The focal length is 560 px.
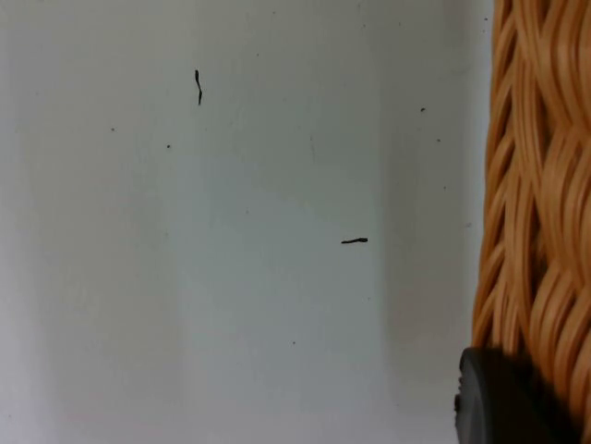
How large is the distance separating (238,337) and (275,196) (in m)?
0.07

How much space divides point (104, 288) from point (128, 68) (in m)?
0.09

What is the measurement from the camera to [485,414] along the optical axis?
0.09 m

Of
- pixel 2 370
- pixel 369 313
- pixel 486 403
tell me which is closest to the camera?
pixel 486 403

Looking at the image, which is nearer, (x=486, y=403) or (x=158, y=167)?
(x=486, y=403)

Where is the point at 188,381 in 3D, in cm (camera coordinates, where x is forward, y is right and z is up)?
(25.0, -4.9, -6.6)

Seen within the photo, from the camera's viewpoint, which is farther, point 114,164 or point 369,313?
point 369,313

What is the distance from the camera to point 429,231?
0.921 feet

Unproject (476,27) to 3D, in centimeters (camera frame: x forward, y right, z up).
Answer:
(27.3, 8.5, 9.8)

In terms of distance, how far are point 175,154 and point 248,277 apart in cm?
6.2

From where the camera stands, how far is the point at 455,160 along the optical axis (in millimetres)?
282

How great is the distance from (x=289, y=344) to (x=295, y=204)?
0.07 m

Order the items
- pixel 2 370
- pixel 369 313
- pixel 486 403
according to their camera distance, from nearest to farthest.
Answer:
pixel 486 403, pixel 2 370, pixel 369 313

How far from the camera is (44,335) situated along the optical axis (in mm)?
225

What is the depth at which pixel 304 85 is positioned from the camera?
0.24m

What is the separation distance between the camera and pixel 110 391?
23.8 cm

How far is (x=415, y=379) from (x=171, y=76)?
19.0cm

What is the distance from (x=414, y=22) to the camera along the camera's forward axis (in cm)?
25.5

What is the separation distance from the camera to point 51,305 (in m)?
0.22

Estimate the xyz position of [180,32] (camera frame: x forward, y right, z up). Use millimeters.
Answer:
(225, -47, 78)

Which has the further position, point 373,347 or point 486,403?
point 373,347

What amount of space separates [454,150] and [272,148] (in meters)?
0.10

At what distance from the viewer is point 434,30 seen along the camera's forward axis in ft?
0.85
